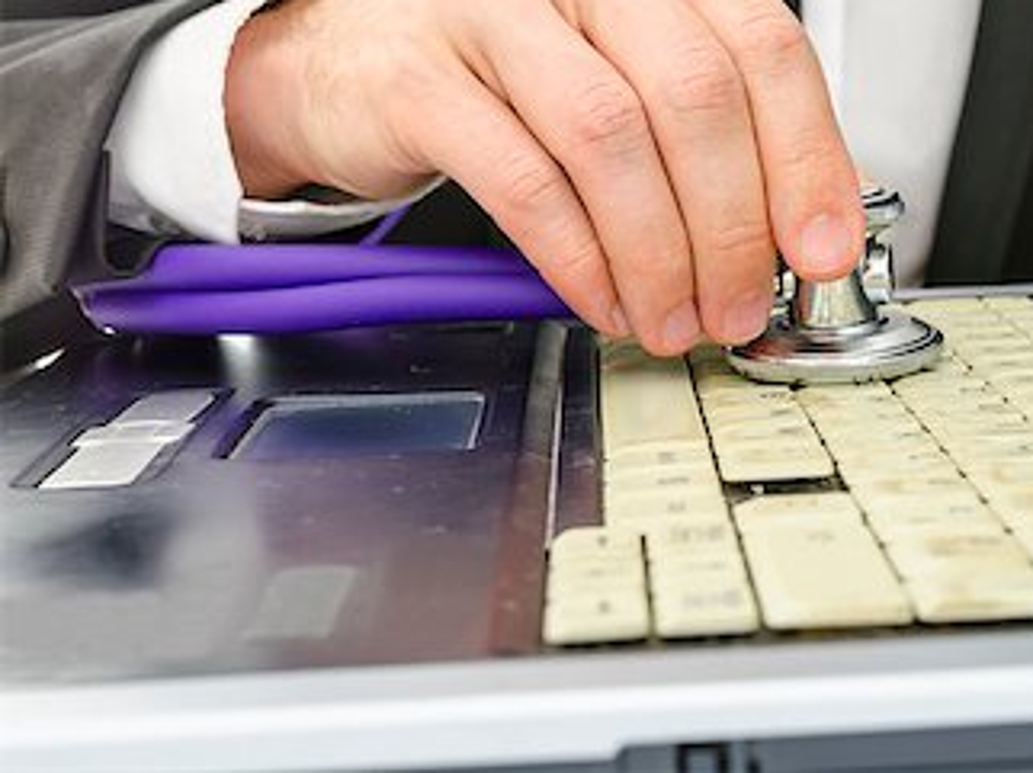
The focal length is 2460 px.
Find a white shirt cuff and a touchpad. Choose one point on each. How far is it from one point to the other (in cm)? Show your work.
White shirt cuff: pixel (197, 139), depth ~ 51.9 cm
Touchpad: pixel (364, 424), depth ~ 45.3 cm
Gap across the image ~ 7.2 cm
Depth gap = 51.9 - 45.3 = 6.6 cm
Distance = sqrt(gap across the image**2 + depth gap**2) = sqrt(7.2**2 + 6.6**2) = 9.8 cm
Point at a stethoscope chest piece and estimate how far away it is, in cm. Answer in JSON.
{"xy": [842, 322], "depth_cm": 47.4}
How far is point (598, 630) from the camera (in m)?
0.34
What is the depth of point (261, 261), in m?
0.50
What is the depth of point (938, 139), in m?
0.69
